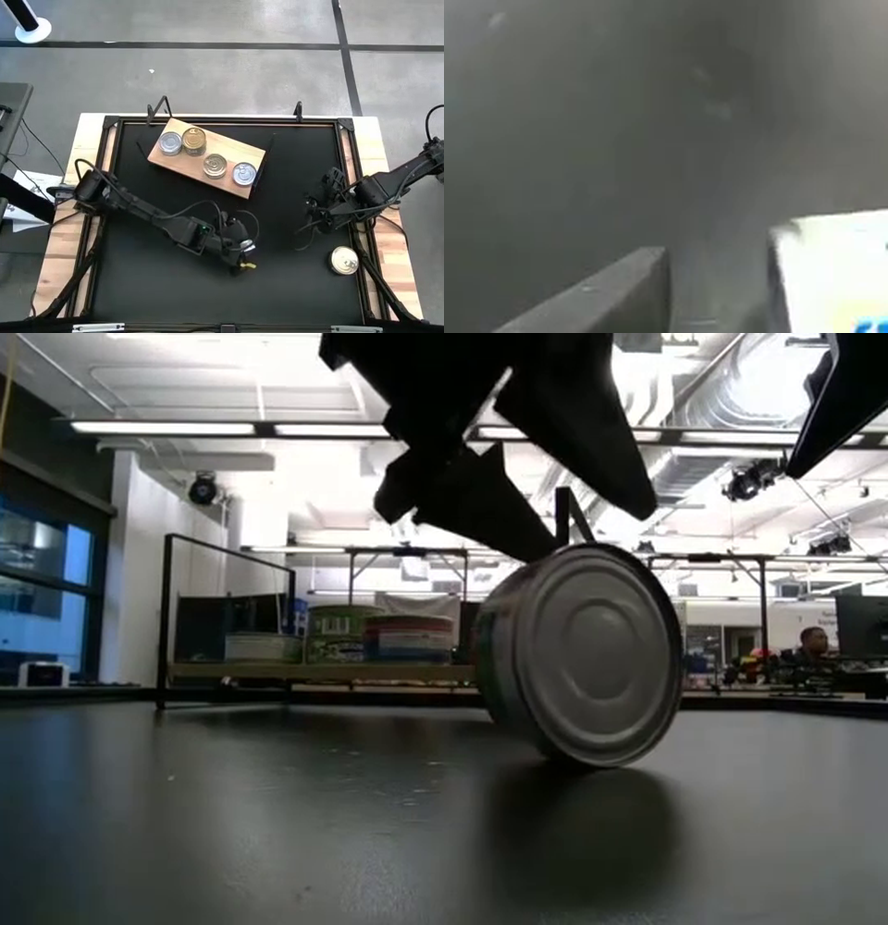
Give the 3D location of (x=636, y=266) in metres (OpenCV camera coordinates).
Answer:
(-0.004, 0.014, 0.098)

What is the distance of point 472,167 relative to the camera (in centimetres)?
21.4

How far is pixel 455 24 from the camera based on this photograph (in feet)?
0.772

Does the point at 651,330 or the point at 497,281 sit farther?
the point at 497,281

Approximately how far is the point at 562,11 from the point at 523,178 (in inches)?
2.34

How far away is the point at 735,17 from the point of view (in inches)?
9.02

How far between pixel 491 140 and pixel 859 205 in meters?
0.112

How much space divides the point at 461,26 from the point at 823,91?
118 mm

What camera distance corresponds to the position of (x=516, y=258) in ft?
0.661

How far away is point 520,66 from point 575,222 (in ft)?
0.184

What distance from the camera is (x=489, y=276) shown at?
20.0cm

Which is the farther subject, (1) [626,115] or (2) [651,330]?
(1) [626,115]

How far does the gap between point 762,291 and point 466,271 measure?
8.1 cm

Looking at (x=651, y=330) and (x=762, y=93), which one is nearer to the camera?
(x=651, y=330)

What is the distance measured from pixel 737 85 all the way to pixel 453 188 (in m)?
0.089

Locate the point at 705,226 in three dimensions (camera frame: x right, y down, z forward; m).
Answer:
(0.012, 0.017, 0.200)

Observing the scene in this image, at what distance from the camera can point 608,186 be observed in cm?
20.8

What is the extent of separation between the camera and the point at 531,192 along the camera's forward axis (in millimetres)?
209

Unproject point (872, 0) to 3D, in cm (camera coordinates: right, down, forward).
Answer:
(7.1, -5.8, 22.8)

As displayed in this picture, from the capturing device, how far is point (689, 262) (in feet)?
0.643

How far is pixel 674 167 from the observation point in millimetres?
209
